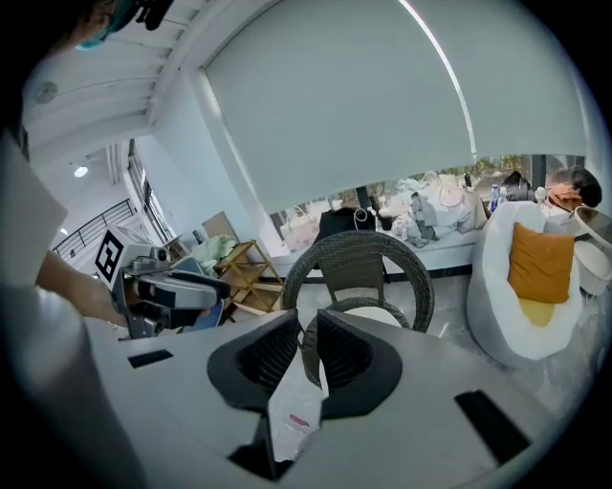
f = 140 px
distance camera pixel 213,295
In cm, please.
I'd say 13.9 centimeters.
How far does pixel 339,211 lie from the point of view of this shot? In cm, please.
It's roughly 84.7 centimeters from the lens.
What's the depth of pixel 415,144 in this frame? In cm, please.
Roughly 65.6 centimeters.
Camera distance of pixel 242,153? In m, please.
It's about 1.120 meters away.
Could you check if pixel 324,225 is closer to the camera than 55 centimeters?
No
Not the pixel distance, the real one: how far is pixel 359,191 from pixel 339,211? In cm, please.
~29.3 centimeters
